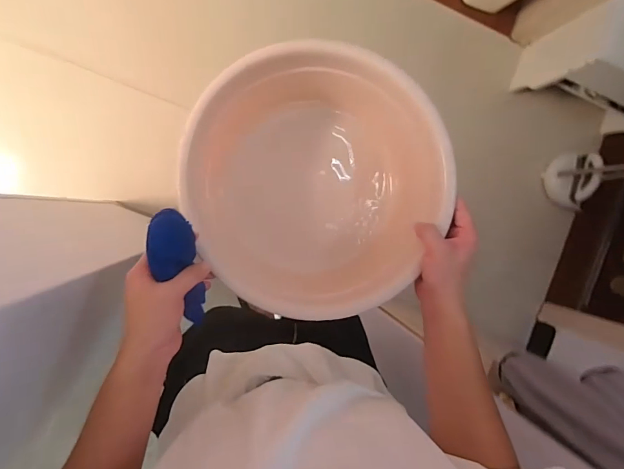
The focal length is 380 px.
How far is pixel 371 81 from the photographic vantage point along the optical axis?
1.654 feet

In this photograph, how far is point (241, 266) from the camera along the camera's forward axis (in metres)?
0.602

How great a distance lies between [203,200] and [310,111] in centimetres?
21.8

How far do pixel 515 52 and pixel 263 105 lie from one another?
4.873 feet

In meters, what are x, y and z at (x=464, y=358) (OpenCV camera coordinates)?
(0.179, 0.144, 0.464)

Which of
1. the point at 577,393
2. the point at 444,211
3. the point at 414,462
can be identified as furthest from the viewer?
the point at 577,393

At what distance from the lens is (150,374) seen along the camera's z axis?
416mm

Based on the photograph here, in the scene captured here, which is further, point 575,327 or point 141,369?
point 575,327

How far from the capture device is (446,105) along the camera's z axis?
2.065 m

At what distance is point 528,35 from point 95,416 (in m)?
1.887

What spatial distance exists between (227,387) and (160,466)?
213mm

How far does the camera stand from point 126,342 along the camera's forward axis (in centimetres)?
40.4

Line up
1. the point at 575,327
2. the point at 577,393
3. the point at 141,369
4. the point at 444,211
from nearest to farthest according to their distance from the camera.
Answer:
1. the point at 141,369
2. the point at 444,211
3. the point at 577,393
4. the point at 575,327

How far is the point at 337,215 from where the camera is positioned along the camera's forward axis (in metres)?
0.615

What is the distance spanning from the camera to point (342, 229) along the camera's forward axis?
0.615 metres

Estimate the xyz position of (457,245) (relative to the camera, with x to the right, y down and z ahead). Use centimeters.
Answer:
(17.8, 1.2, 48.1)

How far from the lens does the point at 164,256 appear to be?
1.356 feet

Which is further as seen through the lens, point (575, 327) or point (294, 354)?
point (575, 327)

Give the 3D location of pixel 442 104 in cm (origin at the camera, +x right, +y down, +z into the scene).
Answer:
(70.1, -70.6, 206.8)

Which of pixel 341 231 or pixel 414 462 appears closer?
pixel 414 462

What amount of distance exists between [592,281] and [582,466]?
1.359 meters

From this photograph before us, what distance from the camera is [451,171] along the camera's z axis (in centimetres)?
49.0

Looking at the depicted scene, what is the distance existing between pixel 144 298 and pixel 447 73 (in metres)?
1.913
